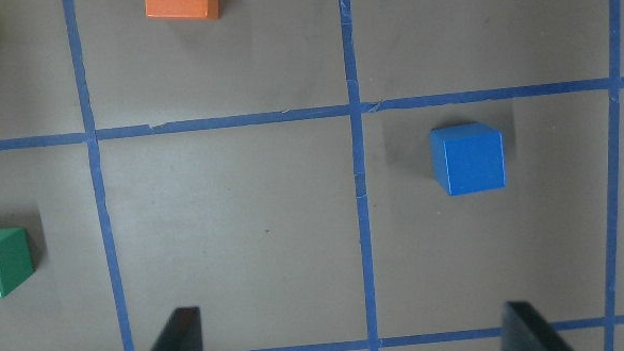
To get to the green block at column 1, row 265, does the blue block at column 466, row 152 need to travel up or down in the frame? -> Down.
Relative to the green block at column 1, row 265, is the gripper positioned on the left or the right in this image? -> Right.
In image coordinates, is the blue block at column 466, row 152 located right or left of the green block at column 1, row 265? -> Right.
